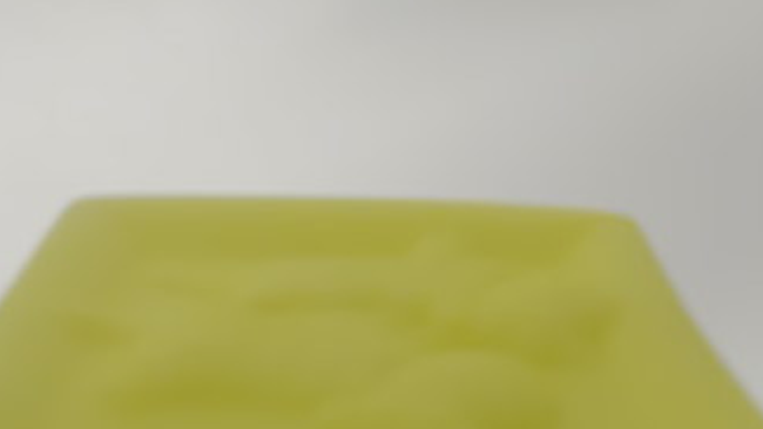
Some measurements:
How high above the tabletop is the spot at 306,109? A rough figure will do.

It's 0 cm up.

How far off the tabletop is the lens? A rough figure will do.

The camera is at 36 cm.

